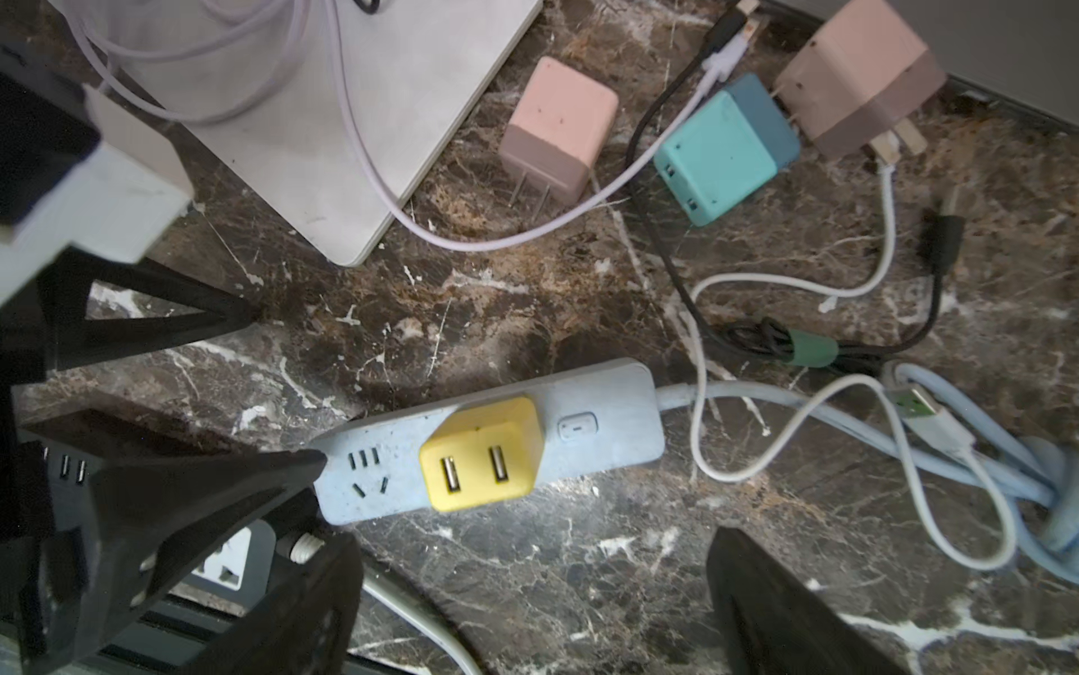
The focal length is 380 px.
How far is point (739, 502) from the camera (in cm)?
20.2
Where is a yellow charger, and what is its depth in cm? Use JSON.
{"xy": [481, 455], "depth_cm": 13.4}
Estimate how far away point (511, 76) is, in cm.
19.2
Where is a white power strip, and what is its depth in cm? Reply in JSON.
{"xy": [597, 409], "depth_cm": 17.6}
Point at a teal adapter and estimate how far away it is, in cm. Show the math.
Location: (732, 146)
Endpoints: (696, 112), (754, 190)
Size in the image = √((754 − 696)² + (190 − 112)²) = 97 px
Real size ≈ 4.0 cm
Distance = focal length × real size / size in the image = 380 × 4.0 / 97 = 15.7 cm
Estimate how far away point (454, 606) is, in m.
0.221
